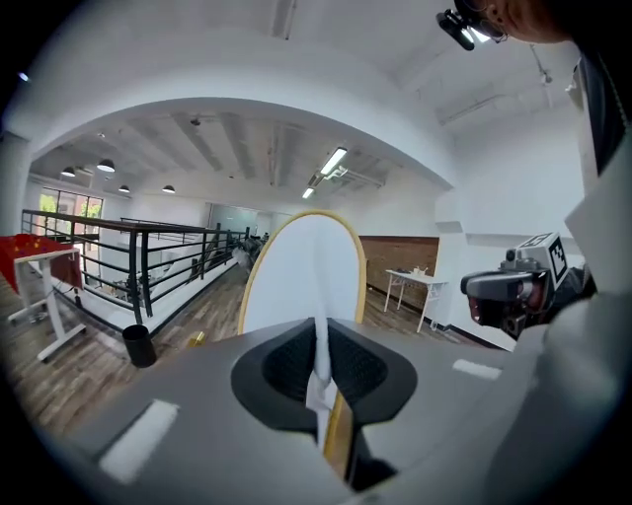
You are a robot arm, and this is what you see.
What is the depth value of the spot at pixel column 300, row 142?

317.0 centimetres

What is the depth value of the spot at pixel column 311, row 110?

100.6 centimetres

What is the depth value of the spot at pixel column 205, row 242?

225.8 centimetres

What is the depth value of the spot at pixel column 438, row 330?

167.6 centimetres

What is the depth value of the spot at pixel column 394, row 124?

126.3 centimetres

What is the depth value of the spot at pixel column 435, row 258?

220.6 centimetres

